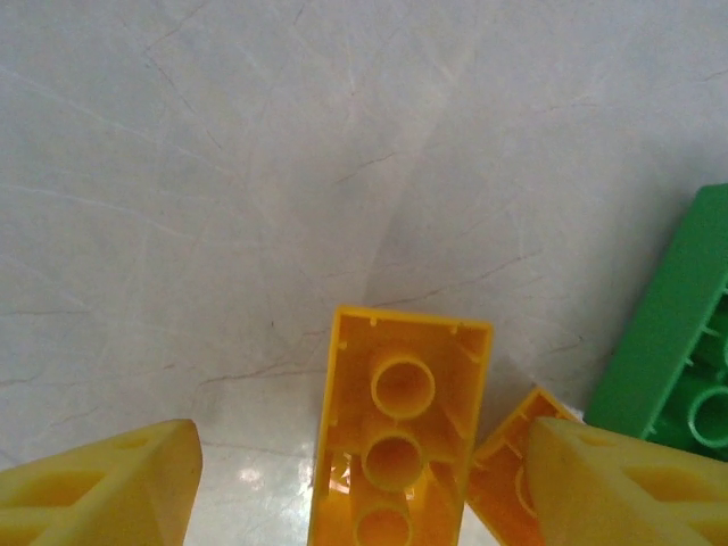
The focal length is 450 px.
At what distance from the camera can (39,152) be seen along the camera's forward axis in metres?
0.102

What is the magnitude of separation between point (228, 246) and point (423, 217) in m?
0.047

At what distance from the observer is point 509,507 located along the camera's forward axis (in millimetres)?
101

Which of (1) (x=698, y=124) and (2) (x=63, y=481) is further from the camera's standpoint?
(1) (x=698, y=124)

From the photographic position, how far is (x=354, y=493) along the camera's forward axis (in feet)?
0.314

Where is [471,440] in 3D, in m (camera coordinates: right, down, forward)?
(0.023, 0.034, 0.091)

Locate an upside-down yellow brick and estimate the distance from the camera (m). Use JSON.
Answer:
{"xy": [398, 432], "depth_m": 0.090}

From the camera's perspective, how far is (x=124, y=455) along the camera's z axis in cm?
7.4

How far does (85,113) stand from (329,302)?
7.1cm

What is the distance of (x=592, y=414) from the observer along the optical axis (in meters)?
0.108

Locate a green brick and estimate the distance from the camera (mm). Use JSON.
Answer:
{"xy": [683, 353], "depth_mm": 90}

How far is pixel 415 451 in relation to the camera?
0.308 ft

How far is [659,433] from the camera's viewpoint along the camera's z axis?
0.312ft

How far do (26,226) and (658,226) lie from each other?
153mm

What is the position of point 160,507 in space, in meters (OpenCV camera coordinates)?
(-0.034, 0.040, 0.076)

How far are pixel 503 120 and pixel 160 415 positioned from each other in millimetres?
110

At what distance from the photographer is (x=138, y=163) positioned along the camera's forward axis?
103mm

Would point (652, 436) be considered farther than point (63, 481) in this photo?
Yes
